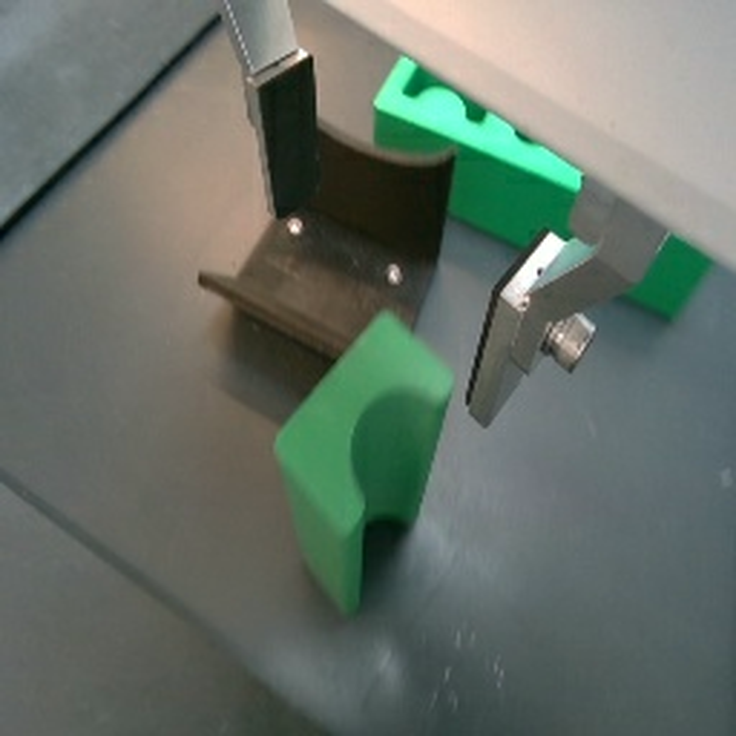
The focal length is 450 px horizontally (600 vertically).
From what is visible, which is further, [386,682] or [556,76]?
[386,682]

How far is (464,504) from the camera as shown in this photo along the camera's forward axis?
24.7cm

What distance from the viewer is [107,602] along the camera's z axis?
0.20 metres

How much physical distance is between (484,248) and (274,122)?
21.0 centimetres

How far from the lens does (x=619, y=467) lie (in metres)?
0.26

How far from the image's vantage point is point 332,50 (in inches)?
16.83

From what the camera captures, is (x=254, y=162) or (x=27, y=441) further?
(x=254, y=162)

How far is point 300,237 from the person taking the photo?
0.32 meters

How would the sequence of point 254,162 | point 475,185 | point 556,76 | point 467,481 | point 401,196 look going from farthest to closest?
point 254,162 > point 475,185 > point 401,196 > point 467,481 > point 556,76

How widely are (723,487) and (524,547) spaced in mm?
121

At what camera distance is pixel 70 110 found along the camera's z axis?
354 millimetres

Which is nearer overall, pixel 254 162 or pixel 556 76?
pixel 556 76

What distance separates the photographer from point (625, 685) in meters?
0.21

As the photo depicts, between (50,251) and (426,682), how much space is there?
327 mm

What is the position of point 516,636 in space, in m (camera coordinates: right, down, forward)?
(0.077, 0.100, 0.220)

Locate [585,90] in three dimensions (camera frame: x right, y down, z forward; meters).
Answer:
(0.032, -0.030, 0.063)

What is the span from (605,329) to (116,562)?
0.31 m

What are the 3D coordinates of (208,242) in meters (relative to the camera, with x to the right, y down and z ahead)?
(-0.110, -0.068, 0.324)

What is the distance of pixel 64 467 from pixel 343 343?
16.7 cm

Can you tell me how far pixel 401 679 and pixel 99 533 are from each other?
0.17 metres

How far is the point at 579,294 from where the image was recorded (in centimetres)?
9.9

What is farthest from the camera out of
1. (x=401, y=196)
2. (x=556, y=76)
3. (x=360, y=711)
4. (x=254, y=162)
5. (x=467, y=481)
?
(x=254, y=162)

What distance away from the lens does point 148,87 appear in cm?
39.7
